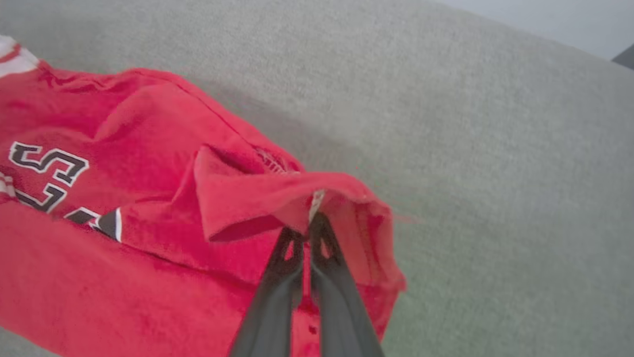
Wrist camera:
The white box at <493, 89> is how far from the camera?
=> There isn't a white box in this view.
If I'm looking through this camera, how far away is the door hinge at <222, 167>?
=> This image doesn't seem to have a door hinge in it.
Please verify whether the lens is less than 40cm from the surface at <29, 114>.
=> Yes
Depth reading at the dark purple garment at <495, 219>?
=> I can't find the dark purple garment in this picture.
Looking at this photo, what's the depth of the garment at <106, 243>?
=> 19cm
